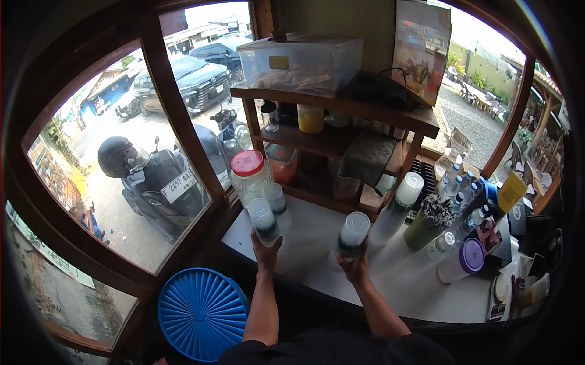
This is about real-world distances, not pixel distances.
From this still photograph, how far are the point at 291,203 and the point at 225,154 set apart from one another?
3.340 feet

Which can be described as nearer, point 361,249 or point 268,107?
point 361,249

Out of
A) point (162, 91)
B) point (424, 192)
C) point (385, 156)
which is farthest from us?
point (424, 192)

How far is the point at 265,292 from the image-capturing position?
1.506ft

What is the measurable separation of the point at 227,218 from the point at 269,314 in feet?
1.421

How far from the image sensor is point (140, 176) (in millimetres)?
969

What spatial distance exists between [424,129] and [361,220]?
26.9 centimetres

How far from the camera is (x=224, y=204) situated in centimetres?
73.4

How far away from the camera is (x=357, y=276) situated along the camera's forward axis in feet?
1.462

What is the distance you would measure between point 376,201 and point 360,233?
0.293 m

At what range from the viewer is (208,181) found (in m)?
0.649

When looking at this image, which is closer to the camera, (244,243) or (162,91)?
(162,91)

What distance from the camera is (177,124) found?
1.477 feet

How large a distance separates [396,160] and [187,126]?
2.132ft

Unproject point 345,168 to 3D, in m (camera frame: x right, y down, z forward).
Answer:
(0.165, -0.029, 0.550)

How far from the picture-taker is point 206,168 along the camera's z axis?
2.039 feet

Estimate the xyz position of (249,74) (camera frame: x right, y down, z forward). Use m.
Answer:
(-0.139, -0.348, 0.552)

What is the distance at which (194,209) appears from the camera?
117.4cm

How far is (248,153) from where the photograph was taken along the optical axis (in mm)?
638

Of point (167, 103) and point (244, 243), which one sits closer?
point (167, 103)

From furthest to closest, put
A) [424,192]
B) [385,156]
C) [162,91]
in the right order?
[424,192]
[385,156]
[162,91]

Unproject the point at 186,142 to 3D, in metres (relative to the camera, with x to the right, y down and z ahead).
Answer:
(-0.320, -0.107, 0.509)

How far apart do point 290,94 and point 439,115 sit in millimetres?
5066
